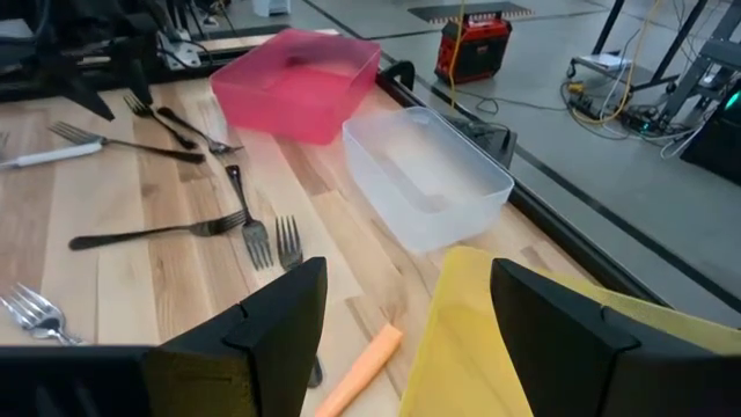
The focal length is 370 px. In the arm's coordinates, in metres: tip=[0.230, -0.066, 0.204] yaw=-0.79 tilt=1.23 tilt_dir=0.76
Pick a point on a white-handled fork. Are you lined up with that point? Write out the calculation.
White-handled fork: pixel (37, 314)
Spot straight below the gripper: below the picture
Offset right in the picture ≈ -0.288 m
Offset up in the picture ≈ 0.111 m
Picture right, in the arm's axes = (cos(yaw), sin(yaw)) = (cos(-0.79), sin(-0.79)) = (0.704, -0.710)
Picture up, in the arm's axes = (-sin(yaw), cos(yaw)) = (0.710, 0.704)
Move = offset right × picture right + offset up × picture up = -0.288 × (0.704, -0.710) + 0.111 × (0.710, 0.704) = (-0.124, 0.283) m
Target = tip + move = (0.230, -0.066) + (-0.124, 0.283) = (0.106, 0.217) m
Distance to move = √((-0.124)² + 0.283²) = 0.309 m
Lined up (within 0.02 m)? 0.309 ≥ 0.02, so no
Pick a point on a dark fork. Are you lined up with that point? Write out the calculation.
Dark fork: pixel (210, 227)
Spot straight below the gripper: below the picture
Offset right in the picture ≈ -0.178 m
Offset up in the picture ≈ 0.221 m
Picture right, in the arm's axes = (cos(yaw), sin(yaw)) = (cos(-0.79), sin(-0.79)) = (0.704, -0.710)
Picture up, in the arm's axes = (-sin(yaw), cos(yaw)) = (0.710, 0.704)
Move = offset right × picture right + offset up × picture up = -0.178 × (0.704, -0.710) + 0.221 × (0.710, 0.704) = (0.032, 0.282) m
Target = tip + move = (0.230, -0.066) + (0.032, 0.282) = (0.262, 0.216) m
Distance to move = √(0.032² + 0.282²) = 0.284 m
Lined up (within 0.02 m)? 0.284 ≥ 0.02, so no
